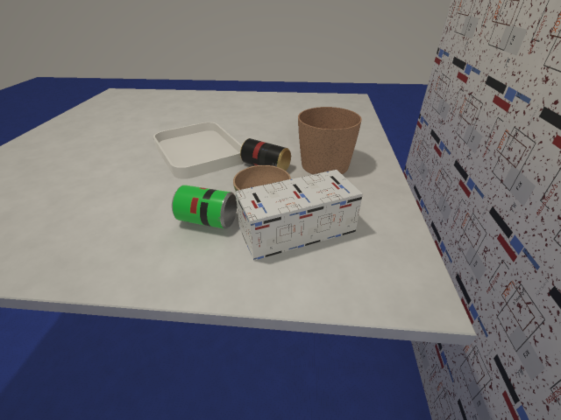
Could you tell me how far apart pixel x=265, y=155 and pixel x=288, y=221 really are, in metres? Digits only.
0.291
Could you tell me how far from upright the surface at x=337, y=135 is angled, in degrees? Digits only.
4
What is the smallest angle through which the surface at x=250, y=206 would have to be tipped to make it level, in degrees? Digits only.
1
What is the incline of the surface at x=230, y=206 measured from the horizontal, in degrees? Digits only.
90
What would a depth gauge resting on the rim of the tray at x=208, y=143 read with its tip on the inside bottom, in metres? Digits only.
0.027
